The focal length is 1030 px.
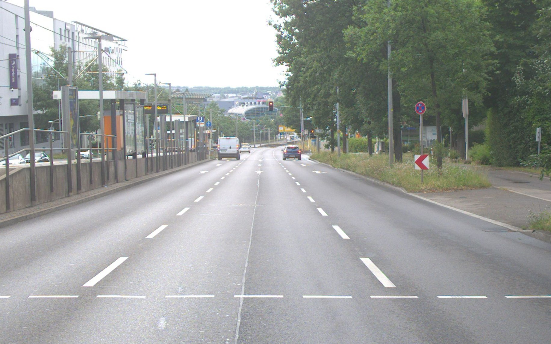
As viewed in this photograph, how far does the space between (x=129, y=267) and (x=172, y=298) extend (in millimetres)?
2802

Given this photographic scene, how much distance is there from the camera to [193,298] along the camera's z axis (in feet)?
34.9

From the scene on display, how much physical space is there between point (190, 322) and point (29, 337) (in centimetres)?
143

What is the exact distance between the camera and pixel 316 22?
148 feet

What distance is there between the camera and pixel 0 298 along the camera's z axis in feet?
34.7

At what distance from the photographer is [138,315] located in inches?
382

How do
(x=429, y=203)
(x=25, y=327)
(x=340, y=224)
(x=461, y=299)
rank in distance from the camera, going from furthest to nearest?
(x=429, y=203), (x=340, y=224), (x=461, y=299), (x=25, y=327)

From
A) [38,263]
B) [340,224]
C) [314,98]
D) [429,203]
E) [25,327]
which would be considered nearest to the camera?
[25,327]

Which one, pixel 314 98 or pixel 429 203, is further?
pixel 314 98

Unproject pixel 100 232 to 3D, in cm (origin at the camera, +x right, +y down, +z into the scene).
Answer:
(-313, 108, 1844)

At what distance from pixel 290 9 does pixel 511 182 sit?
1283 centimetres

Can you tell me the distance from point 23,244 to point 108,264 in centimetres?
336

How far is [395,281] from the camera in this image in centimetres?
1207

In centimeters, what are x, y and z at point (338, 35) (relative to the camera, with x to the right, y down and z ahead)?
(280, -597, 4539)

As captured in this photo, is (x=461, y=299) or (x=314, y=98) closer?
(x=461, y=299)

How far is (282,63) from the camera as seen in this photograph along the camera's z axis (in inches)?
3100

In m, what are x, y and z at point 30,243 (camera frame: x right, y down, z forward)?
(-3.89, 1.13, 16.38)

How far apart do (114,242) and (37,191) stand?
26.9ft

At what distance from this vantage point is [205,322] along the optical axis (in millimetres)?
9260

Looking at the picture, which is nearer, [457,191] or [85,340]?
[85,340]

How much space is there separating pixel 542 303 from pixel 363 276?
2556 millimetres

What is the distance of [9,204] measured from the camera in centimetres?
2168

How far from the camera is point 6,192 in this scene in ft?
70.9
